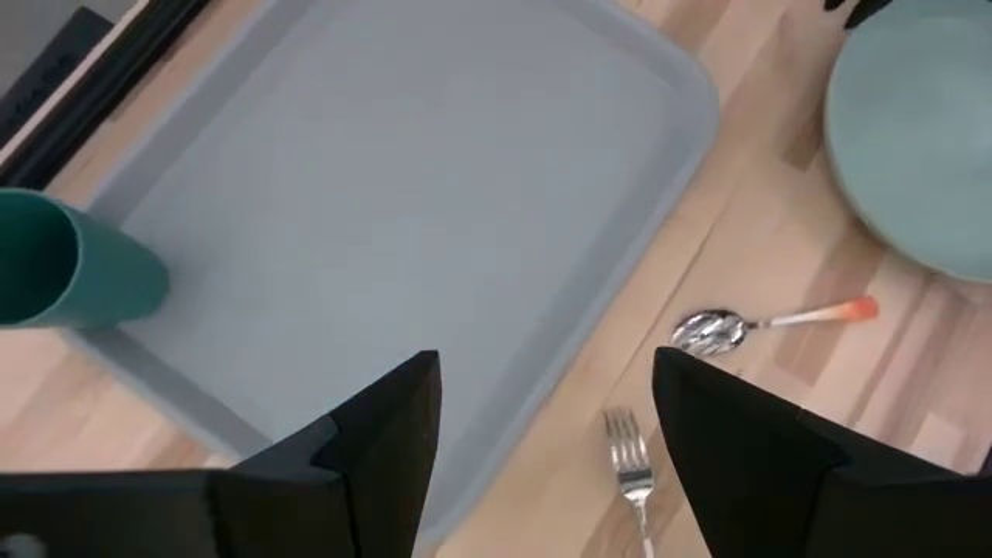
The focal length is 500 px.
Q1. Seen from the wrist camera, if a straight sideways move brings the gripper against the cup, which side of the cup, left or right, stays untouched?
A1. left

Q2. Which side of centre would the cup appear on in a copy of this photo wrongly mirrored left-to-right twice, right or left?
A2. left

